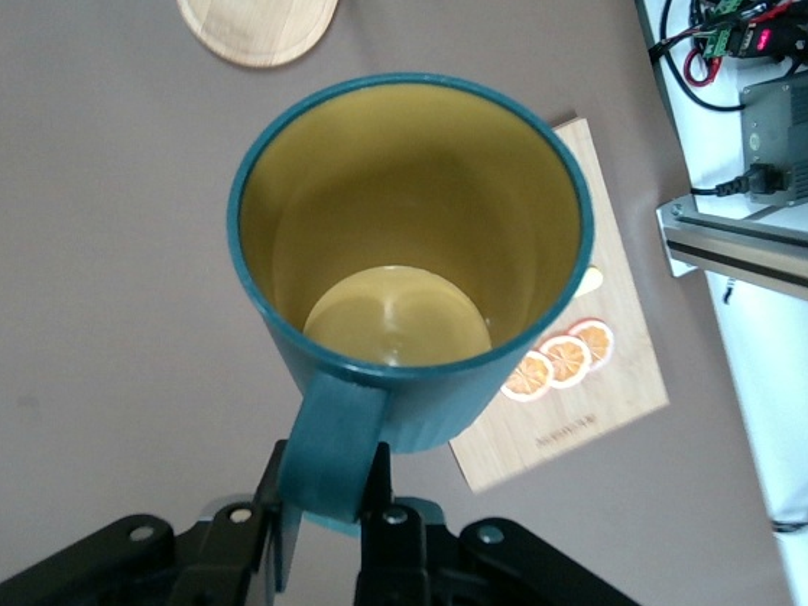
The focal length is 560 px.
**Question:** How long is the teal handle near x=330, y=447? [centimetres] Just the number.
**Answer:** 2.9

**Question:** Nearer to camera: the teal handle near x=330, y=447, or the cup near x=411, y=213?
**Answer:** teal handle

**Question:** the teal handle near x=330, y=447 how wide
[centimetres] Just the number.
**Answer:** 1.9

